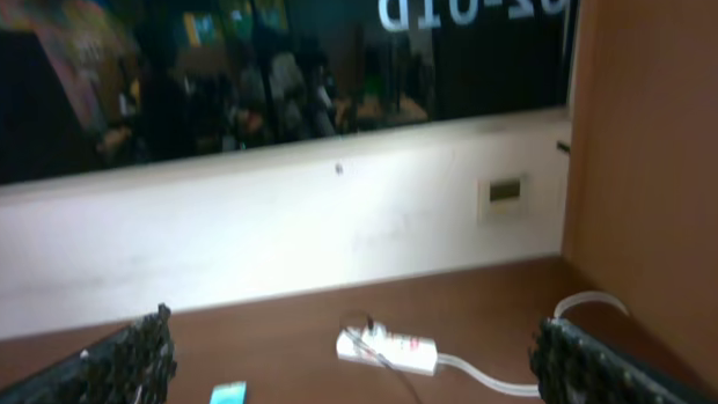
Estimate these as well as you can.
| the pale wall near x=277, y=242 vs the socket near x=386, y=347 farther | The pale wall |
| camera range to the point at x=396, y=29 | 31 inches |
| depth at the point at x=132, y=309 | 38 inches |
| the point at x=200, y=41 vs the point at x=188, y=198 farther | The point at x=188, y=198 |
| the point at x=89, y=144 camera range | 32 inches |
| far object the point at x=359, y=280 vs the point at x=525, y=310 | The point at x=359, y=280 |
